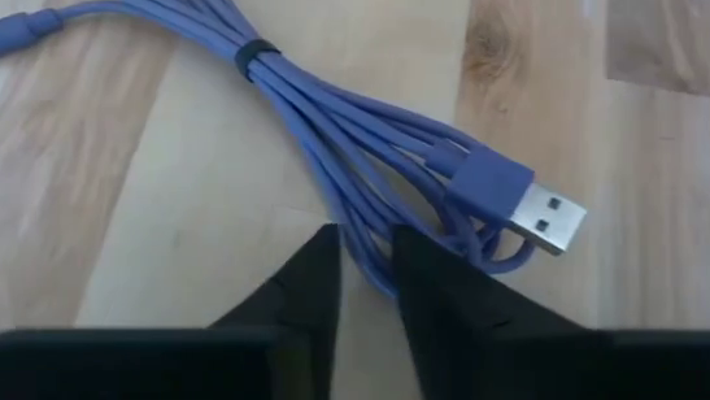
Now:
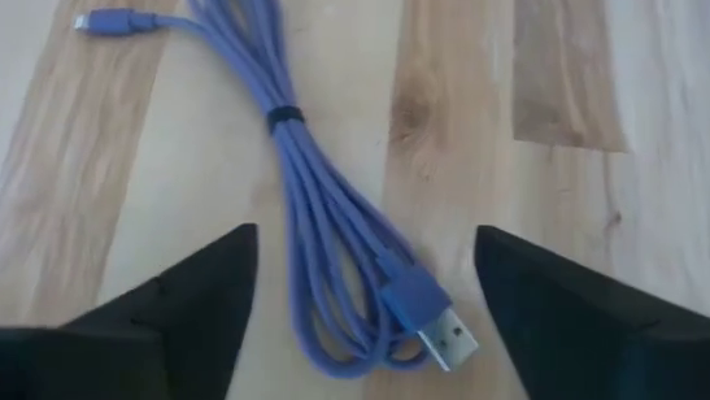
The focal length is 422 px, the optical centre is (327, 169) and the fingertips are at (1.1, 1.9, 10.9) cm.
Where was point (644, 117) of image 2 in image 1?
out of view
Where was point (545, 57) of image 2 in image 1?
out of view
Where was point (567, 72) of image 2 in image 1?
[670, 10]
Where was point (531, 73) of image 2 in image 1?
[628, 10]
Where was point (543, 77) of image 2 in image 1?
[641, 14]
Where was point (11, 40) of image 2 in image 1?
out of view
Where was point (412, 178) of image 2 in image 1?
[487, 111]
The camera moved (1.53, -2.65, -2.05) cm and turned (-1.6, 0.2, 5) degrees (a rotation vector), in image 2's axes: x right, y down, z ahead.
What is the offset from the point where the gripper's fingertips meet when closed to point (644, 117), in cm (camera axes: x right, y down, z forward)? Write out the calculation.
Match in image 1: out of view, so can't triangulate
Depth: about 14.0 cm
Right of the camera = (x - centre x) * depth / focal length = (644 - 327) * 14.0 / 422 = 10.5 cm
Down from the camera = (y - centre y) * depth / focal length = (117 - 169) * 14.0 / 422 = -1.7 cm
From the fingertips = (right, down, depth) - fingertips = (10.5, -1.7, 14.0) - (1.1, 1.9, 10.9) = (9.4, -3.6, 3.1) cm
Would closing now pinch that exact spot? no
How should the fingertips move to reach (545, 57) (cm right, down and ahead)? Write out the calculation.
Match in image 1: out of view, so can't triangulate
Depth: about 14.7 cm
Right of the camera = (x - centre x) * depth / focal length = (545 - 327) * 14.7 / 422 = 7.6 cm
Down from the camera = (y - centre y) * depth / focal length = (57 - 169) * 14.7 / 422 = -3.9 cm
From the fingertips = (right, down, depth) - fingertips = (7.6, -3.9, 14.7) - (1.1, 1.9, 10.9) = (6.5, -5.8, 3.8) cm
Would closing now pinch that exact spot? no
